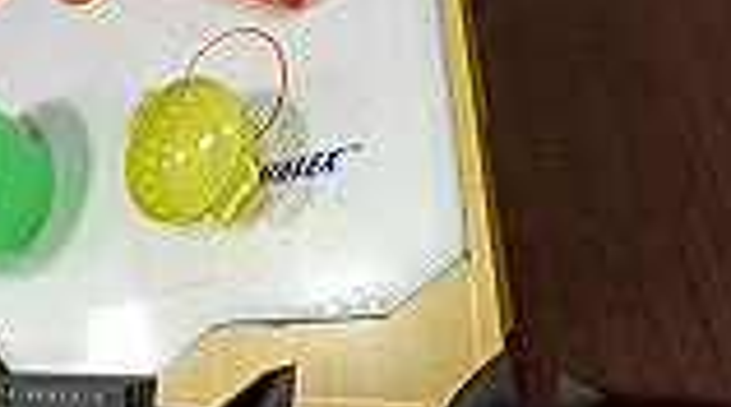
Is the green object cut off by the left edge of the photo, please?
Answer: Yes, it is.
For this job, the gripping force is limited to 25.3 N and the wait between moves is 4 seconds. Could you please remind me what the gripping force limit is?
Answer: 25.3 N
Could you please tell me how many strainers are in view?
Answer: There is one strainer in view.
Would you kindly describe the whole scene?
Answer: A hockey-style white board with a light wooden border holds a few items, including a small colander and part of a green object at the left edge. A thin red circle and some dark blue lettering are printed on the board. To the right is a dark brown surface, and dark gripper parts show along the bottom.
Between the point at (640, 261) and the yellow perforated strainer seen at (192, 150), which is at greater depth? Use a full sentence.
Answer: Of the point at (640, 261) and the yellow perforated strainer seen at (192, 150), the one farther from the camera is the point at (640, 261).
